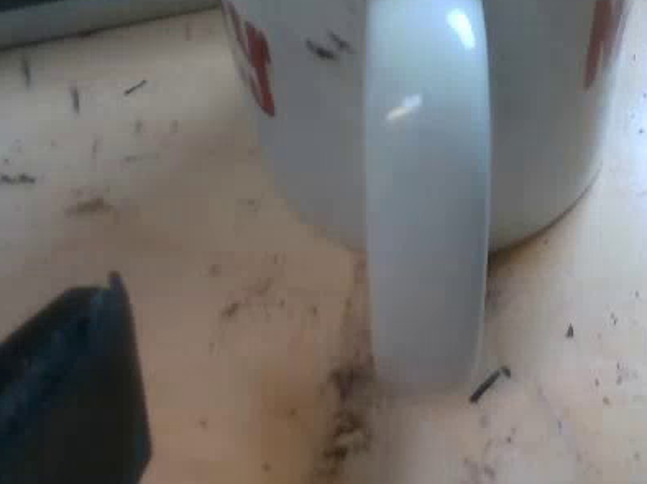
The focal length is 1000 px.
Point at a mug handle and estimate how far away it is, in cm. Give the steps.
Location: (427, 94)
Endpoints: (365, 168), (490, 168)
Size in pixels = 490 - 365 = 125 px
Actual size ≈ 1.6 cm
Depth = focal length · actual size / size in pixels = 1000 · 1.6 / 125 = 12.8 cm
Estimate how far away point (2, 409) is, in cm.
7.6
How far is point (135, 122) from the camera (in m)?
0.235
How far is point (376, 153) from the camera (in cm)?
13.0
